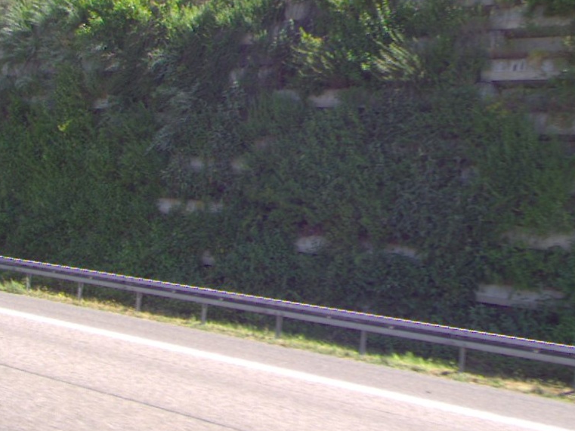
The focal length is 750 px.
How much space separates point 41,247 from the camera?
23.1 meters

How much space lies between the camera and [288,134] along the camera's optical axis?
64.5 ft

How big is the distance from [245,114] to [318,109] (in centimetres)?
209

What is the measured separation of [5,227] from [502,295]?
16.2 metres

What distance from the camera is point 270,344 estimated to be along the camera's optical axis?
14.3 metres

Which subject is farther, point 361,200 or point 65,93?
point 65,93

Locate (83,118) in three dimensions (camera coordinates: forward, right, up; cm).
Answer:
(2421, -648, 296)

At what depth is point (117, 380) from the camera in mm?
8383

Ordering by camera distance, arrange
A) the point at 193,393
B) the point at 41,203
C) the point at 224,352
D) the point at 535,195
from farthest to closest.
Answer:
the point at 41,203 > the point at 535,195 > the point at 224,352 > the point at 193,393

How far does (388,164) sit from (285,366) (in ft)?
25.0

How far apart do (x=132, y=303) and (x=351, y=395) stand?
36.4 ft

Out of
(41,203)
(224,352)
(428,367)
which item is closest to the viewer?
(224,352)

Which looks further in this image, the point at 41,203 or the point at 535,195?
the point at 41,203

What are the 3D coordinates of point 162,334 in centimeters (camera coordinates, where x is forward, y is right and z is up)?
(1379, -231, -213)

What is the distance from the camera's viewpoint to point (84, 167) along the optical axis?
2330cm

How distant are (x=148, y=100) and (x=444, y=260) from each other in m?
10.8

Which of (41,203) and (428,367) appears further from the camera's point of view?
(41,203)

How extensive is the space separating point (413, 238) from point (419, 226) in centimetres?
42

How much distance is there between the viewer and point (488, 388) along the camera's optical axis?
11752mm

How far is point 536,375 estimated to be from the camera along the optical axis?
14.0 metres

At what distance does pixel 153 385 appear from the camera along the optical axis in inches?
328

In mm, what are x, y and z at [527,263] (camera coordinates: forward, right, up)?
(15525, 5056, -960)

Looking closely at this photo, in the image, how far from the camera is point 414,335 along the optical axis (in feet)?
43.6
